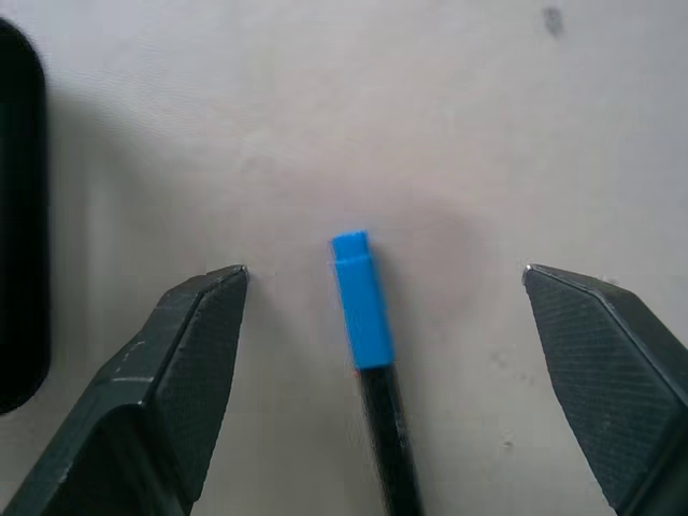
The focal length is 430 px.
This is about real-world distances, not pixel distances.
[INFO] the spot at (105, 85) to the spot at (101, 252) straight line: 4 centimeters
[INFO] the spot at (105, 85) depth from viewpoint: 10 centimeters
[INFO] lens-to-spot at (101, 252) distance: 10 centimeters
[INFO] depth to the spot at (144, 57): 11 centimeters
